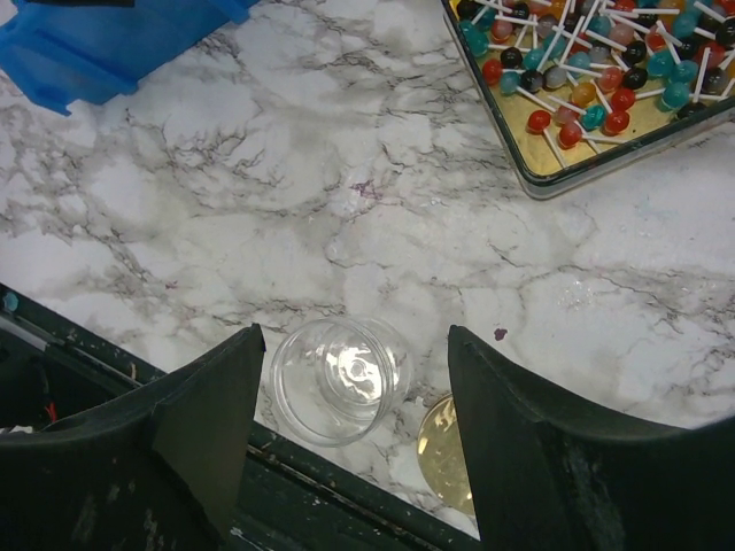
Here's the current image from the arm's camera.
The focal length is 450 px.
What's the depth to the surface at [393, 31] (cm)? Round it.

Approximately 35 centimetres.

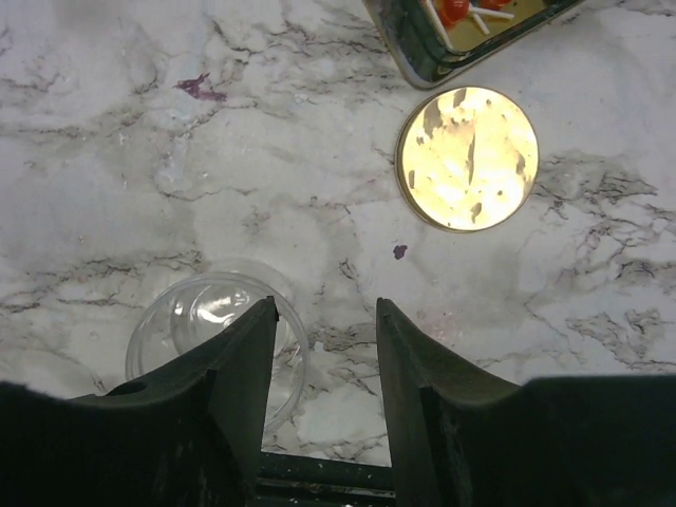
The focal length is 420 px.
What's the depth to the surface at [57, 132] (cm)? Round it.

Approximately 23 centimetres.

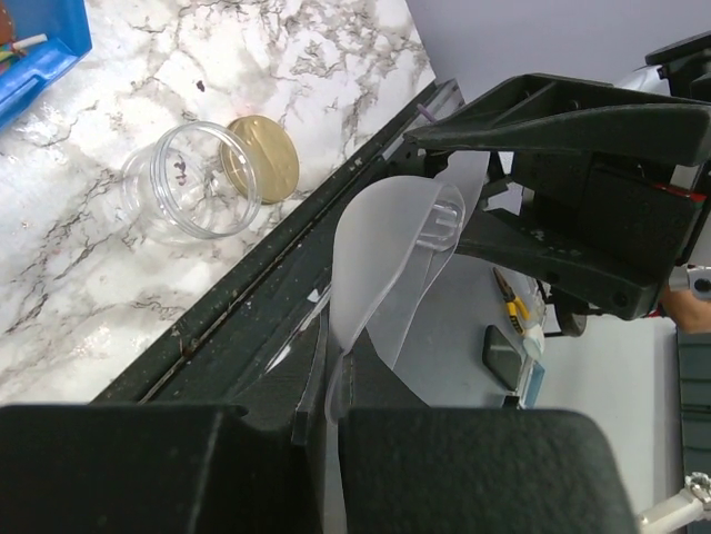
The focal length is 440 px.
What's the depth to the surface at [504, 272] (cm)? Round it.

Approximately 85 centimetres.

